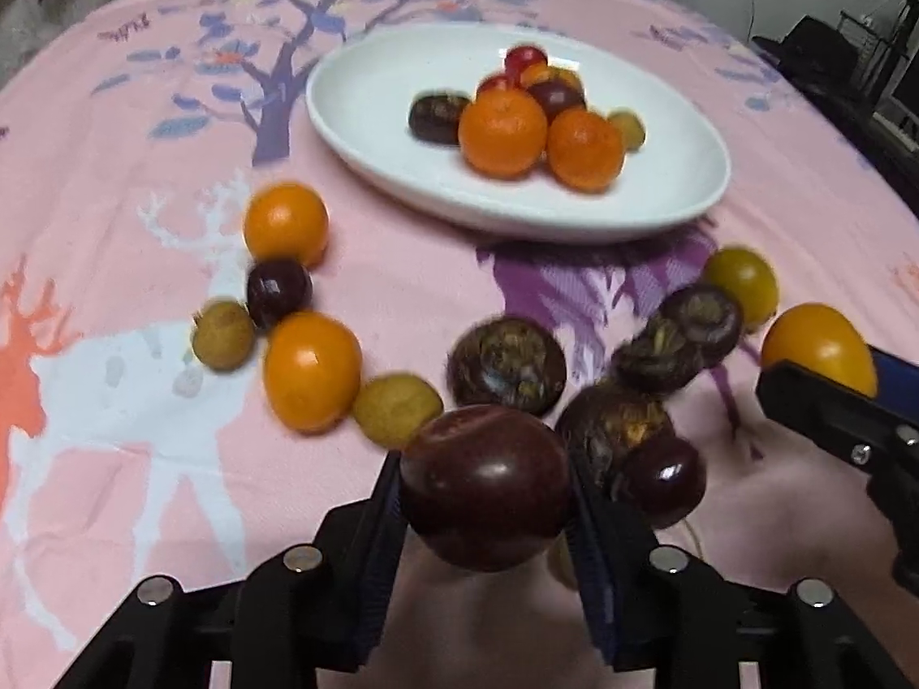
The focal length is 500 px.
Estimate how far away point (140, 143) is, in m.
0.24
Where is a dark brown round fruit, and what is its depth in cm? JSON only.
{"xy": [483, 476], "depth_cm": 9.4}
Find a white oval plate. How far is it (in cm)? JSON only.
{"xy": [361, 88], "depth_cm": 28.4}
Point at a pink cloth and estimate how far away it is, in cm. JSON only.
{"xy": [86, 502], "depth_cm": 12.8}
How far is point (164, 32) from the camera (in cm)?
34.9
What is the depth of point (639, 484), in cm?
12.9
